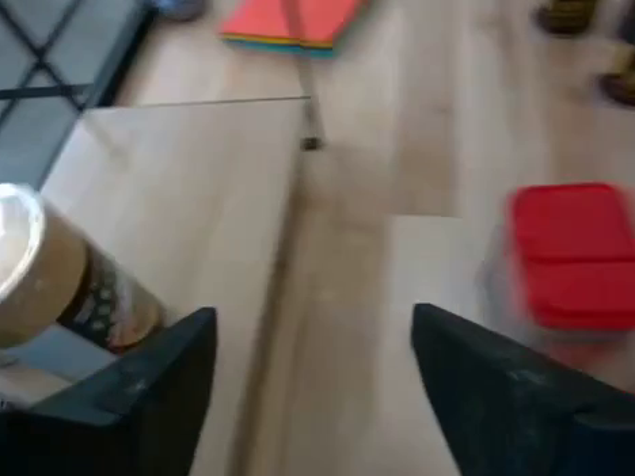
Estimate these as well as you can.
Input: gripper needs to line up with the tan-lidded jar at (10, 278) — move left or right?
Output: left
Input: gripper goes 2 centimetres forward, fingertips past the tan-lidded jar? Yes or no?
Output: No.
